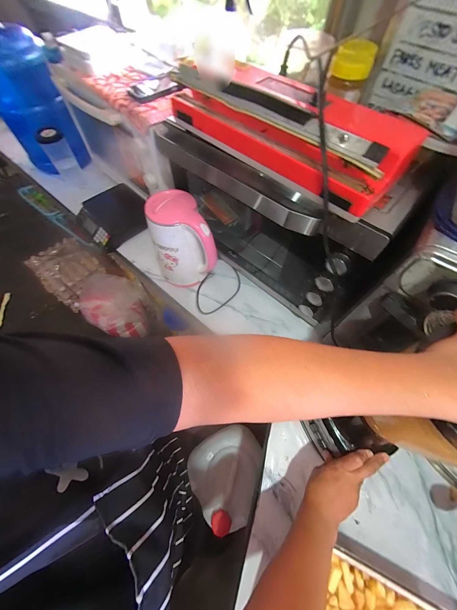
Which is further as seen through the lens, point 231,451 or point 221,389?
point 231,451

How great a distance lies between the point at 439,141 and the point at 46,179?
134.0 cm

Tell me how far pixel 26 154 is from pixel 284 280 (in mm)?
1177

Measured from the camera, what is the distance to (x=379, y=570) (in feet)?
1.197

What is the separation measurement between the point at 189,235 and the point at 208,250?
0.070 m

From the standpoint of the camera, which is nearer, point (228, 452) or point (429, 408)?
point (429, 408)

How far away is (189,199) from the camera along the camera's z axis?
0.539 metres

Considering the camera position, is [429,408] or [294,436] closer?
[429,408]

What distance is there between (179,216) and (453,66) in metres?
0.601

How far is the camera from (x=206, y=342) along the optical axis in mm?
206

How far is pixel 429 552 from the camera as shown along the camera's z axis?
0.437m

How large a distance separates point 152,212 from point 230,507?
3.054 ft

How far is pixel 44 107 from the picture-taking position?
81.1cm

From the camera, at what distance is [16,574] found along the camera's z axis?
0.436ft

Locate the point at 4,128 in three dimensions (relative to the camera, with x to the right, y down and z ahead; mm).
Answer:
(-949, -747, 961)

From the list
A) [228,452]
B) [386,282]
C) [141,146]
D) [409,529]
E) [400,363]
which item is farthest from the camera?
[228,452]

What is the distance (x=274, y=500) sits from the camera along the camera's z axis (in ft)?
1.540

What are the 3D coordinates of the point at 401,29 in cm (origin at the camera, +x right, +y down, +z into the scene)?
(32.6, -51.9, 42.9)

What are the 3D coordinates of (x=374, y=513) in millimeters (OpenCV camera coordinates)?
(298, 426, 465)

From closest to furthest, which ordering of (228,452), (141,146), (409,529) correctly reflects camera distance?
(409,529) → (141,146) → (228,452)

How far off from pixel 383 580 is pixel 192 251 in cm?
70.4

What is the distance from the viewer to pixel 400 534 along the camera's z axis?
1.479 ft

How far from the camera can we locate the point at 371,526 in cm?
45.4
